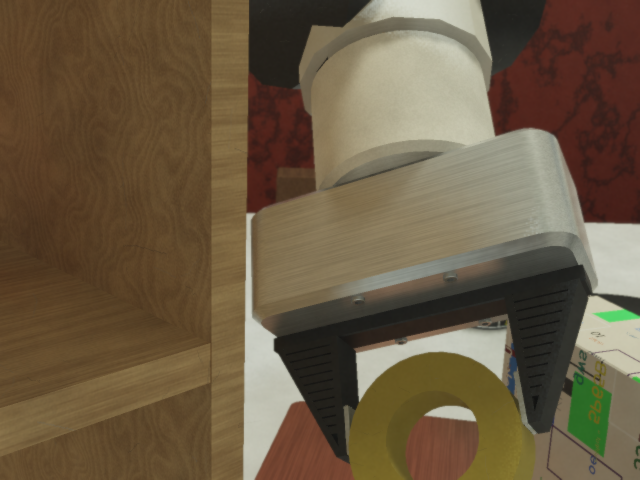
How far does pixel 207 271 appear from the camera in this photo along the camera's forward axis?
224 mm

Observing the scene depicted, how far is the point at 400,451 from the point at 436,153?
106 mm

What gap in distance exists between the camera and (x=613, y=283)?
0.957 meters

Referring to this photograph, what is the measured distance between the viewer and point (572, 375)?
0.402 m

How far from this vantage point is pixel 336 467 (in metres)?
0.548

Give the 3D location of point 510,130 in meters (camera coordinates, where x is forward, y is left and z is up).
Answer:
(3.685, -0.846, 0.486)

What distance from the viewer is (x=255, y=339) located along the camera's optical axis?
75.7 cm

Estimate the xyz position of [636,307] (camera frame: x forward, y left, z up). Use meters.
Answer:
(0.828, -0.316, -0.067)

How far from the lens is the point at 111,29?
238 mm

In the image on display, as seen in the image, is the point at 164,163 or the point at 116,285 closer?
the point at 164,163

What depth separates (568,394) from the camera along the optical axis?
406 millimetres

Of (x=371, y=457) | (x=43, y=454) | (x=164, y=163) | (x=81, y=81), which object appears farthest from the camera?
(x=43, y=454)

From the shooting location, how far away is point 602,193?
4.000 metres

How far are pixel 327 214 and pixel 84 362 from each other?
0.391 ft

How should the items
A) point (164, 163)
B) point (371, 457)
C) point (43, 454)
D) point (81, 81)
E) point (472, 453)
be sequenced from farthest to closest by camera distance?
point (472, 453) → point (43, 454) → point (371, 457) → point (81, 81) → point (164, 163)

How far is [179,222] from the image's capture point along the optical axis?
230 millimetres

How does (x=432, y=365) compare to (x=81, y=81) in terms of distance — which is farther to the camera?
(x=432, y=365)

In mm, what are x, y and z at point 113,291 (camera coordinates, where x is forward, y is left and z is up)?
(262, 65, -16)

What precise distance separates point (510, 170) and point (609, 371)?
0.474ft

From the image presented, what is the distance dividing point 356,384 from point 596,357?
137mm

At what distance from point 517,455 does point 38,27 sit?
0.204 meters

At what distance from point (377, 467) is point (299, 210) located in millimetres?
98

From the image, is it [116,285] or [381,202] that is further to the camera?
[381,202]
